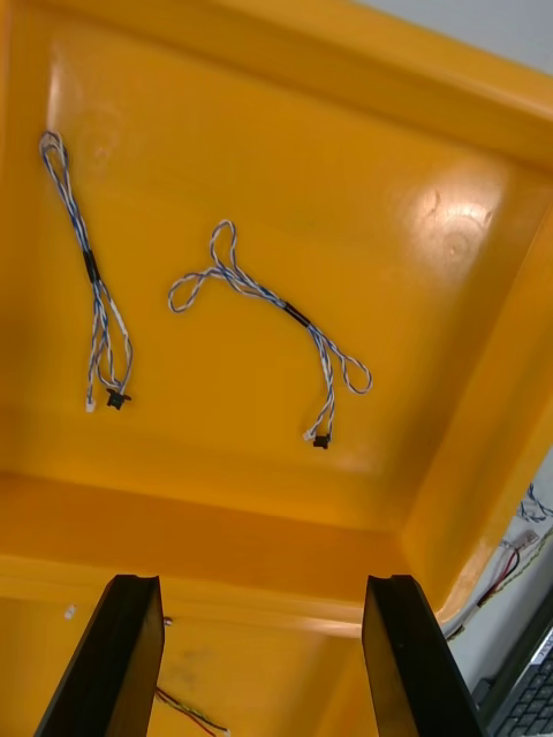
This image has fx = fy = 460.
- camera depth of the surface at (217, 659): 378mm.
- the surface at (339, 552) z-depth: 318mm.
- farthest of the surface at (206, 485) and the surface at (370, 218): The surface at (206, 485).
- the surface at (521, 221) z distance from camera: 268mm.
